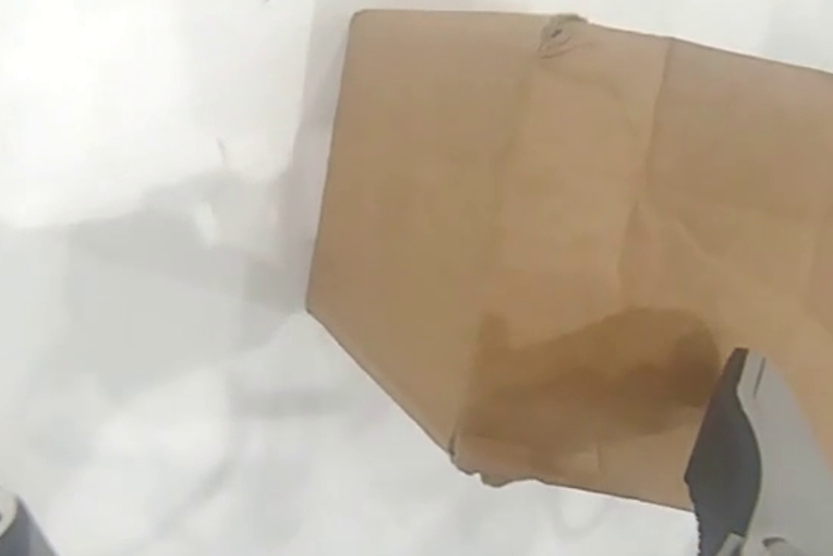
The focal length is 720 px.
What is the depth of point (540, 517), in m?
0.279
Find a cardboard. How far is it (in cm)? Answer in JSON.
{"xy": [562, 216], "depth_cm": 11.2}
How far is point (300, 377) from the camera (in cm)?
20.8
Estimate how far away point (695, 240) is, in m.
0.114
